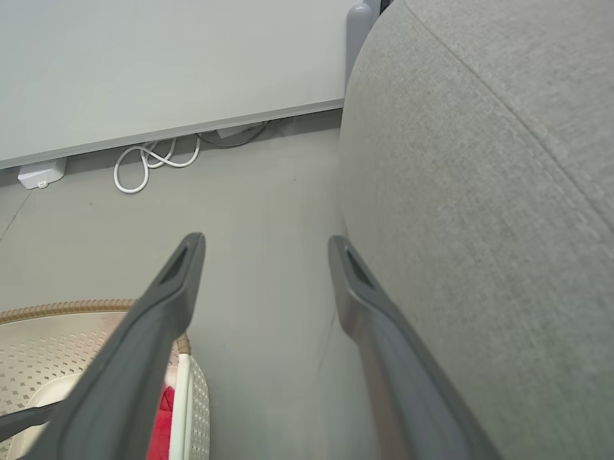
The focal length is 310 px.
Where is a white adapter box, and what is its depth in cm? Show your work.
Pixel: (40, 174)
Edges: (18, 180), (64, 170)
Apparent span = √((64 - 18)² + (180 - 170)²) = 47 px
Real span ≈ 9.9 cm
Distance from the camera = focal length · real span / apparent span = 310 · 9.9 / 47 = 65.3 cm
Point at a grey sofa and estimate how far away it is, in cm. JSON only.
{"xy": [533, 192], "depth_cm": 11.1}
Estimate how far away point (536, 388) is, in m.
0.10
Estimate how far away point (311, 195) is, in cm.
57.5
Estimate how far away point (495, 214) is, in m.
0.12
